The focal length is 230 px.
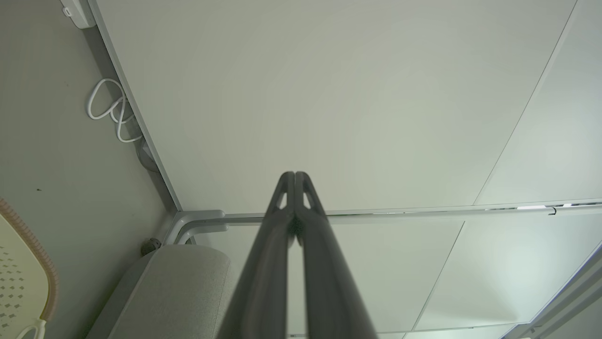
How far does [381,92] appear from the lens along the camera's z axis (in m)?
0.66

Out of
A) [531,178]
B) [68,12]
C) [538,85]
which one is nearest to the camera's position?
[68,12]

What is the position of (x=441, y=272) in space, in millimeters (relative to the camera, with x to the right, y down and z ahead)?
(706, 558, 1132)

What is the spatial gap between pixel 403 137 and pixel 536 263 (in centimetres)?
111.1

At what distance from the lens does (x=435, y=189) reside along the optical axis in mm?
861

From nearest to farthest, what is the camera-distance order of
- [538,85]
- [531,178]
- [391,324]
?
[538,85] → [531,178] → [391,324]

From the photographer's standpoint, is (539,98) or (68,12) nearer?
(68,12)

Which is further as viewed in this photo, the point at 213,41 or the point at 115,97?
the point at 115,97

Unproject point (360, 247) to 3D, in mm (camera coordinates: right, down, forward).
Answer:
(268, 392, 1039)

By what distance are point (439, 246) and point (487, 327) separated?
1.09 meters

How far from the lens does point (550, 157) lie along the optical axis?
0.79 meters

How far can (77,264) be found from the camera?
53.1 centimetres

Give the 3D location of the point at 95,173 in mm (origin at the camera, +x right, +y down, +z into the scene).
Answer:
(-557, 32, 599)

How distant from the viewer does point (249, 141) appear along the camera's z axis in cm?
73.8

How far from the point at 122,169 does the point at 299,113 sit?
1.895 ft

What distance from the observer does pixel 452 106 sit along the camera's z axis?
2.242 feet

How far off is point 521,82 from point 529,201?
1.866 feet

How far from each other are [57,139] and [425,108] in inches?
37.91

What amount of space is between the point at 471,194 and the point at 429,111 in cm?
43.7

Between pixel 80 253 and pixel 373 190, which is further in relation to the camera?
pixel 373 190

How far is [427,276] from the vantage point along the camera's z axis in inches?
45.92

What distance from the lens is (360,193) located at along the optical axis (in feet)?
2.86

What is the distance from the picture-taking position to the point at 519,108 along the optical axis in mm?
681
